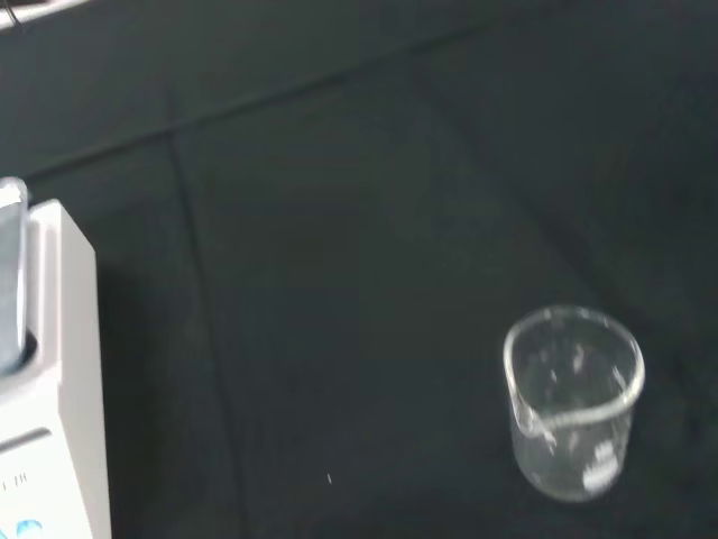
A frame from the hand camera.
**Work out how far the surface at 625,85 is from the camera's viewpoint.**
The depth is 527 millimeters.

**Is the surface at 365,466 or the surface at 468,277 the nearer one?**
The surface at 365,466 is the nearer one.

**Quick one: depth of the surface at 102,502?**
Maybe 348 millimeters.

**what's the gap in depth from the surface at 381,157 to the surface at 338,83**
It's 80 millimeters farther away.

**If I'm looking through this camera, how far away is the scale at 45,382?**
Somewhere near 344 millimeters.

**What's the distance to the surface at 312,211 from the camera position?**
484 millimeters from the camera.

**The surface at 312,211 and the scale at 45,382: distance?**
The distance is about 210 millimeters.

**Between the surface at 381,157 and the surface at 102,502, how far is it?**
Approximately 298 millimeters.

